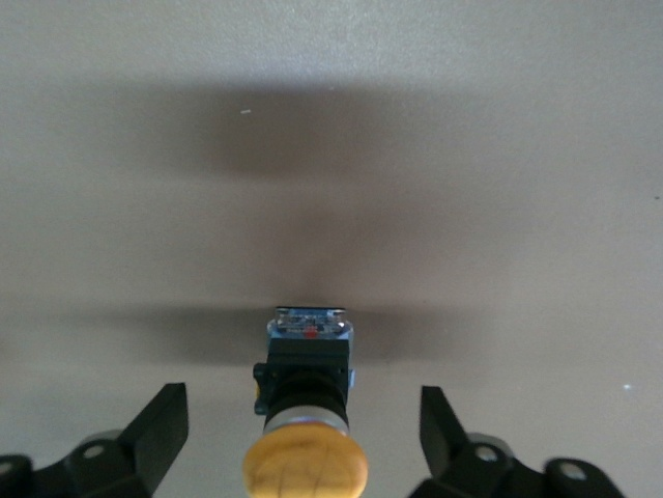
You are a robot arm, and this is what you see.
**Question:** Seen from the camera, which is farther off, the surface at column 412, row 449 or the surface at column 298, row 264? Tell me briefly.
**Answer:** The surface at column 412, row 449 lies farther out.

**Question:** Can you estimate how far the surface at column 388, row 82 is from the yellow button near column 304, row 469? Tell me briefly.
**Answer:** It's about 135 millimetres.

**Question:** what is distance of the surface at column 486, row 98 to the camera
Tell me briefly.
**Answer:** Estimated at 155 millimetres.

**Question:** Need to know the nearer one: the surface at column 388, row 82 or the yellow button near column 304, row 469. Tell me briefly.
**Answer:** It's the yellow button near column 304, row 469.

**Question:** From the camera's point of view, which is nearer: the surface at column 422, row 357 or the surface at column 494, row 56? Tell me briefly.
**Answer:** The surface at column 494, row 56, it seems.

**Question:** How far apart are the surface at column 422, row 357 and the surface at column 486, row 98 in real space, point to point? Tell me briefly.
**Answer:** About 122 millimetres apart.

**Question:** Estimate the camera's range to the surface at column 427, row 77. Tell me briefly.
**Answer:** 152 millimetres, roughly.

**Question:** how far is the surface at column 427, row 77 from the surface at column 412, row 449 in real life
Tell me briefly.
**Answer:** Around 192 millimetres.

